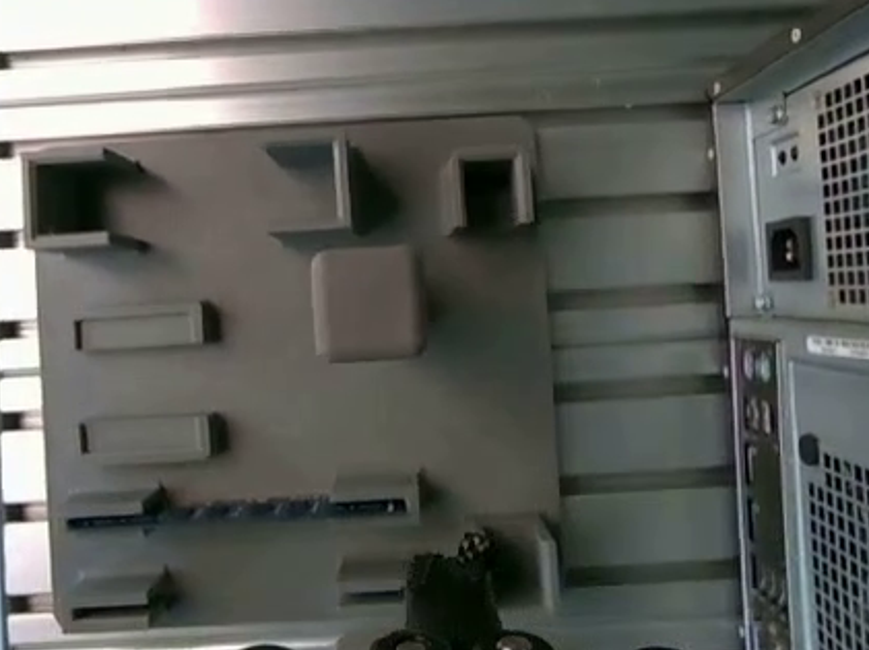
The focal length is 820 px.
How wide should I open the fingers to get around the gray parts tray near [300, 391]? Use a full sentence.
The gray parts tray near [300, 391] measures 215 mm across.
